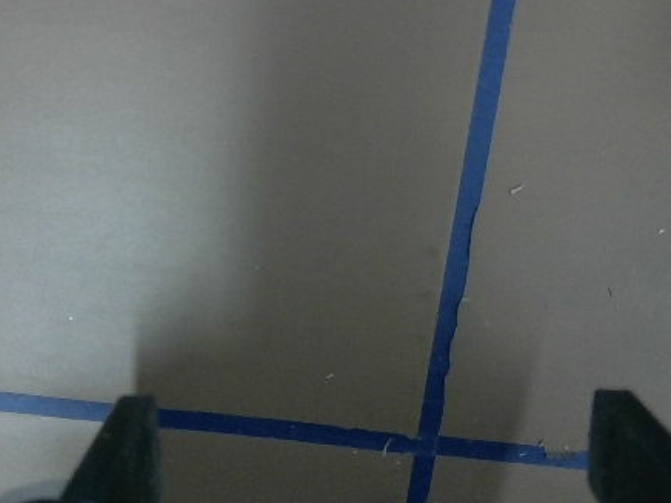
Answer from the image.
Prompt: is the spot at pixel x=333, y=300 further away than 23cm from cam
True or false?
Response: true

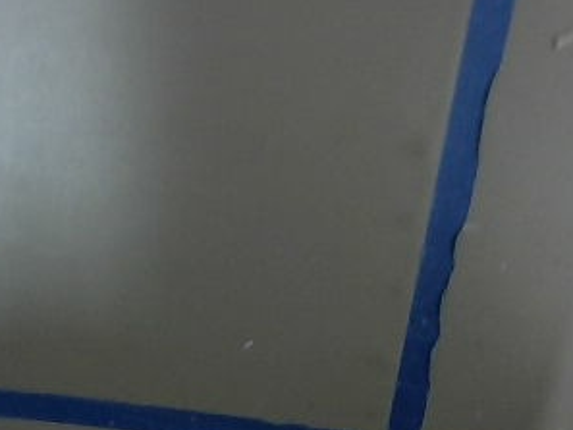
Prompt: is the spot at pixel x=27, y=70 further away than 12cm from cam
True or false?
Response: true

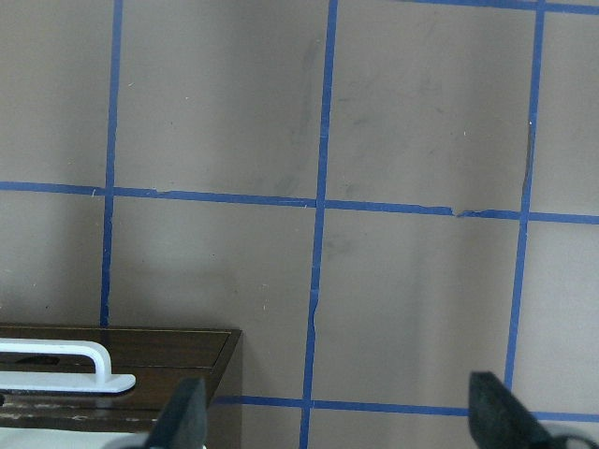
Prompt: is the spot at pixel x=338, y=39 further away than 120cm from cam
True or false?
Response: false

